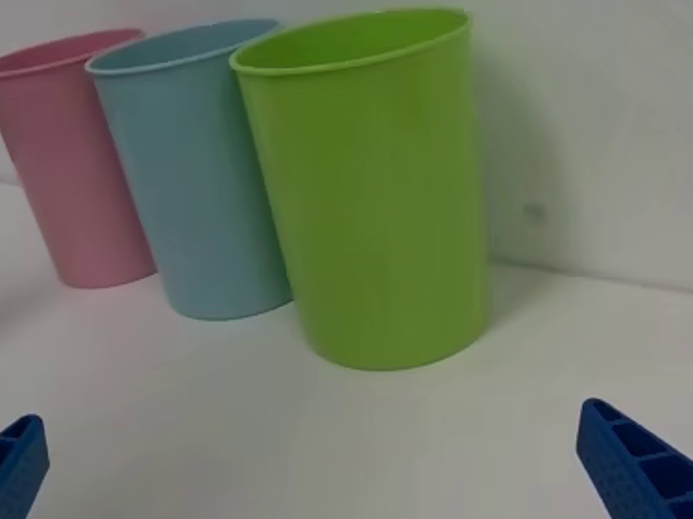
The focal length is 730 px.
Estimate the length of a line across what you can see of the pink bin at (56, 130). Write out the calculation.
True span: about 26.2 cm
Edges: (59, 38), (72, 285)
Span in the image = sqrt((72 - 59)^2 + (285 - 38)^2) = 247 px
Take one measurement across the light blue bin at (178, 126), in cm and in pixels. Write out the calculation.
True span: about 25.8 cm
Edges: (182, 30), (194, 316)
Span in the image = sqrt((194 - 182)^2 + (316 - 30)^2) = 286 px
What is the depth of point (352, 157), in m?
0.447
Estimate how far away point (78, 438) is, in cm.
51.0
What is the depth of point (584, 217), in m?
0.560
